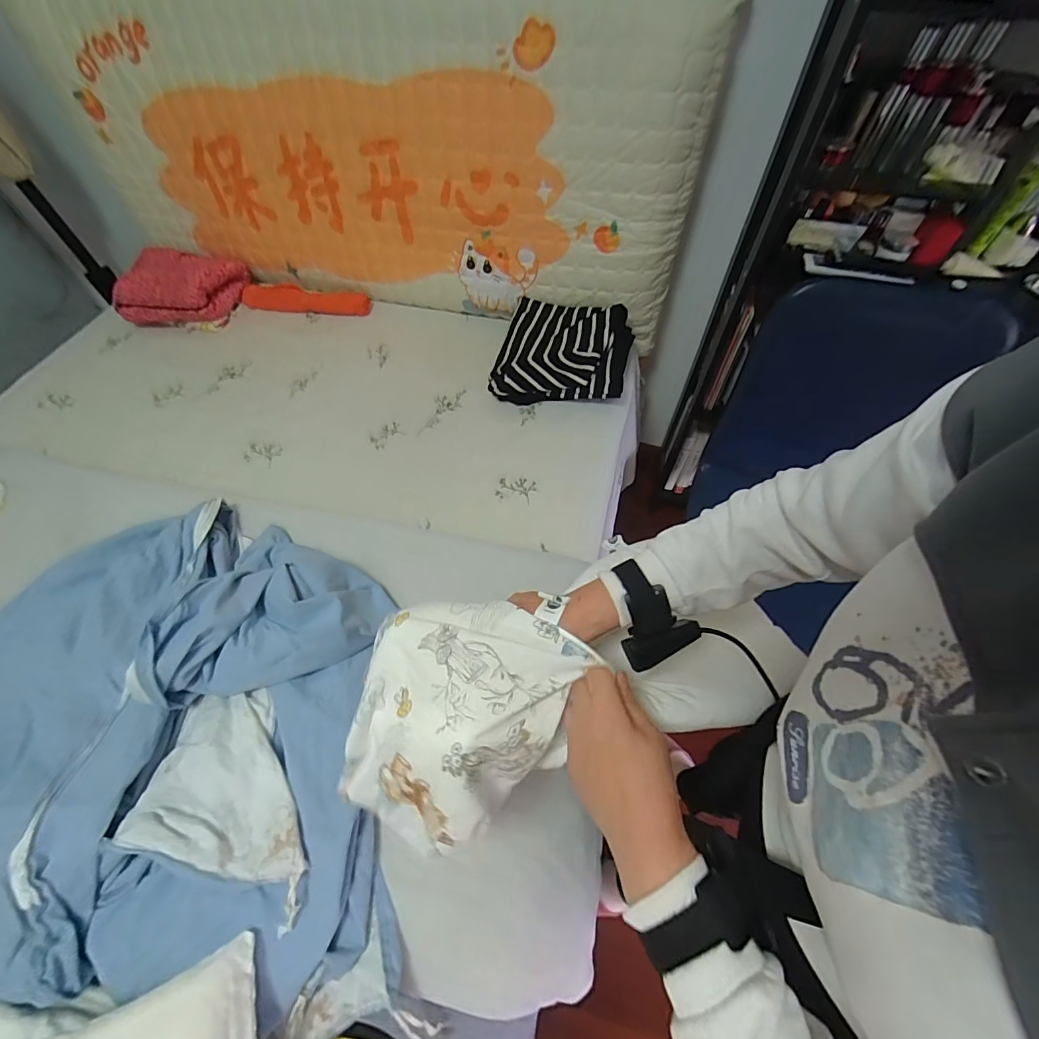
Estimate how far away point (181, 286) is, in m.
1.131
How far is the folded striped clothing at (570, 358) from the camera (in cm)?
102.8
